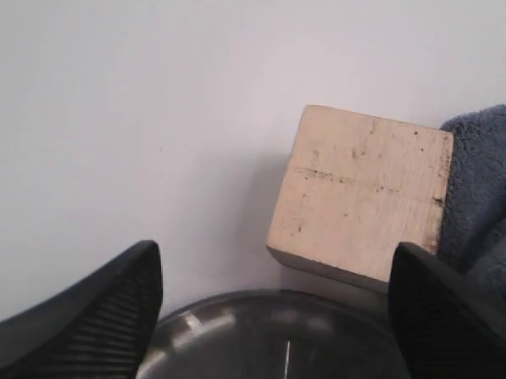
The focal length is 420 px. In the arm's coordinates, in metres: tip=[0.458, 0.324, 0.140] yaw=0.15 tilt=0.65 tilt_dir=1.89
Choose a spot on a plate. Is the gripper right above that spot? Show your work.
Plate: at (280, 347)
Spot straight below the gripper: (296, 296)
Error right in the picture ≈ -0.010 m
Error up in the picture ≈ -0.029 m
Picture right, in the arm's axes = (cos(yaw), sin(yaw)) = (cos(0.15), sin(0.15)) = (0.989, 0.149)
Picture up, in the arm's axes = (-sin(yaw), cos(yaw)) = (-0.149, 0.989)
Move = error right × picture right + error up × picture up = -0.010 × (0.989, 0.149) + (-0.029) × (-0.149, 0.989) = (-0.006, -0.030) m
Target = tip + move = (0.458, 0.324) + (-0.006, -0.030) = (0.452, 0.294) m
Distance to move = √((-0.006)² + (-0.030)²) = 0.031 m
Lined up (within 0.02 m)? 0.031 ≥ 0.02, so no
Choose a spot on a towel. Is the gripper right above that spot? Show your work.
Towel: at (496, 185)
Spot straight below the gripper: (296, 296)
Error right in the picture ≈ 0.103 m
Error up in the picture ≈ 0.056 m
Picture right, in the arm's axes = (cos(yaw), sin(yaw)) = (cos(0.15), sin(0.15)) = (0.989, 0.149)
Picture up, in the arm's axes = (-sin(yaw), cos(yaw)) = (-0.149, 0.989)
Move = error right × picture right + error up × picture up = 0.103 × (0.989, 0.149) + 0.056 × (-0.149, 0.989) = (0.094, 0.071) m
Target = tip + move = (0.458, 0.324) + (0.094, 0.071) = (0.552, 0.395) m
Distance to move = √(0.094² + 0.071²) = 0.118 m
Lined up (within 0.02 m)? 0.118 ≥ 0.02, so no
